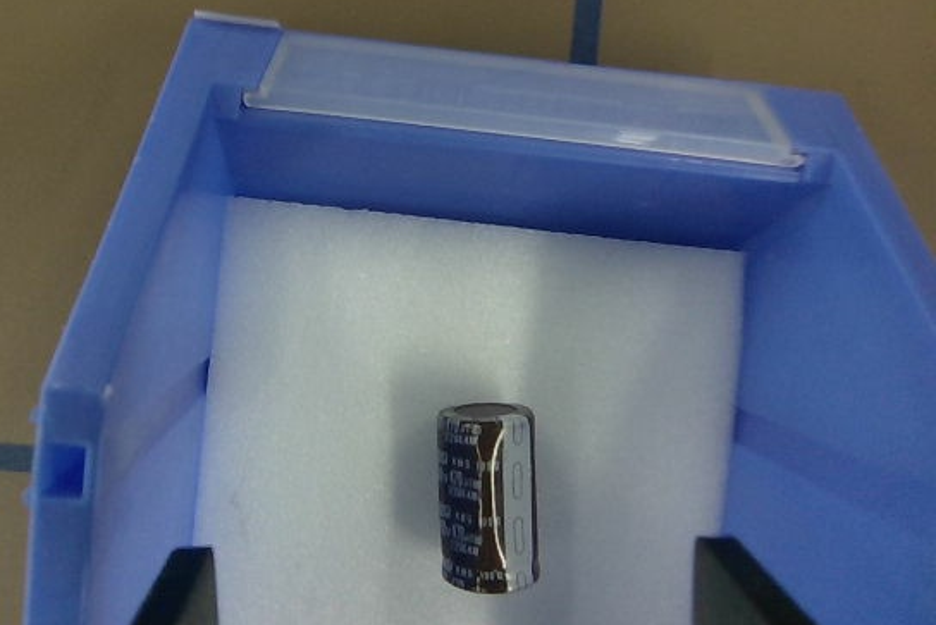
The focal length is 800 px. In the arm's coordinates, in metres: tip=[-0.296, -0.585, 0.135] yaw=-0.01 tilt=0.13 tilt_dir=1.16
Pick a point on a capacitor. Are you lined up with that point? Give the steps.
Capacitor: pixel (486, 438)
Going straight down, the gripper lands at: (410, 450)
Error right in the image: about 0.021 m
Error up in the image: about 0.009 m
Image right, in the arm's axes = (cos(yaw), sin(yaw)) = (cos(-0.01), sin(-0.01)) = (1.000, -0.010)
Image up, in the arm's axes = (-sin(yaw), cos(yaw)) = (0.010, 1.000)
Move = error right * image right + error up * image up = 0.021 * (1.000, -0.010) + 0.009 * (0.010, 1.000) = (0.021, 0.009) m
Goal = tip + move = (-0.296, -0.585) + (0.021, 0.009) = (-0.275, -0.576) m
Length of the move = sqrt(0.021^2 + 0.009^2) = 0.023 m
Lined up (within 0.02 m)? 0.023 >= 0.02, so no
